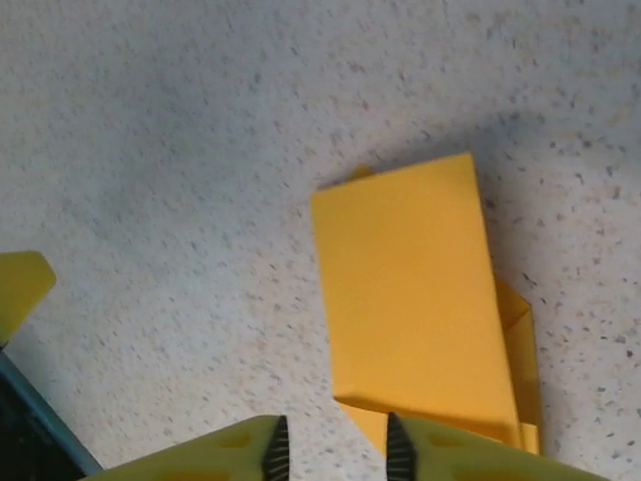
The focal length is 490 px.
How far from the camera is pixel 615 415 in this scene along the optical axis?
0.172 m

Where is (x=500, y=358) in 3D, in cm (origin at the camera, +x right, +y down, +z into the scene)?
(6.6, 4.3, 17.7)

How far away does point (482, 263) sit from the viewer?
18.1 cm

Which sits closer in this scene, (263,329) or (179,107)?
(263,329)

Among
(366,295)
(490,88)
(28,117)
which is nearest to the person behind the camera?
(490,88)

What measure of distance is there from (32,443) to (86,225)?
0.625ft

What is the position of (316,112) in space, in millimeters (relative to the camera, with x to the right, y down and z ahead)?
(-2, -64, 248)

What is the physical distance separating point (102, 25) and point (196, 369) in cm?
25.2

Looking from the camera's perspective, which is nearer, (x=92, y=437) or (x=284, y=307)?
(x=284, y=307)

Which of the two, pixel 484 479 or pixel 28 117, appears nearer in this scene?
pixel 484 479

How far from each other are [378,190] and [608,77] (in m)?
0.094

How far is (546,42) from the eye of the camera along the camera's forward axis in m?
0.186

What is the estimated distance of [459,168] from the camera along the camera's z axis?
18.5cm

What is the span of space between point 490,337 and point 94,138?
12.27 inches

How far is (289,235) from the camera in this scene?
258 mm

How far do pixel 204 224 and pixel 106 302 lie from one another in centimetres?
11.8

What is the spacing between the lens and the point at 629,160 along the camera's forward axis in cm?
17.0

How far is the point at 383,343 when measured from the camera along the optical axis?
216 millimetres

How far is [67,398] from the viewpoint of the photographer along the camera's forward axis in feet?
1.275

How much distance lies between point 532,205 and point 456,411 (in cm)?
8.6

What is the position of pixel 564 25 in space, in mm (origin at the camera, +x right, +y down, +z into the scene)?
(91, -80, 182)

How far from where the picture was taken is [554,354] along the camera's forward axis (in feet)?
0.604

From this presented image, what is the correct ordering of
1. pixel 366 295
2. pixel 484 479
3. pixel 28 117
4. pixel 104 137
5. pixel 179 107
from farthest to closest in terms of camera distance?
pixel 28 117
pixel 104 137
pixel 179 107
pixel 366 295
pixel 484 479
